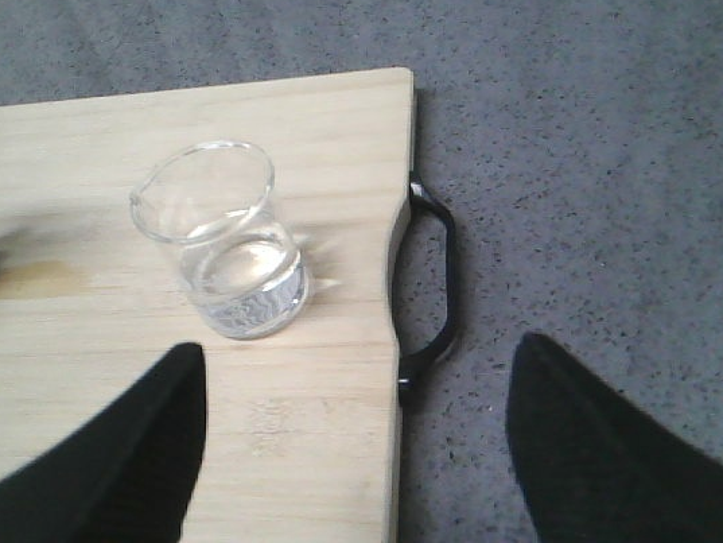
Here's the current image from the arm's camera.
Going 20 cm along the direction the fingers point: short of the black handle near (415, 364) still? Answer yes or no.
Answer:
no
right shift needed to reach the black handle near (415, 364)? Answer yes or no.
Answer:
yes
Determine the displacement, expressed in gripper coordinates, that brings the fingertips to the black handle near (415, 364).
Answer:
1.9 cm right, then 6.3 cm down, then 9.9 cm forward
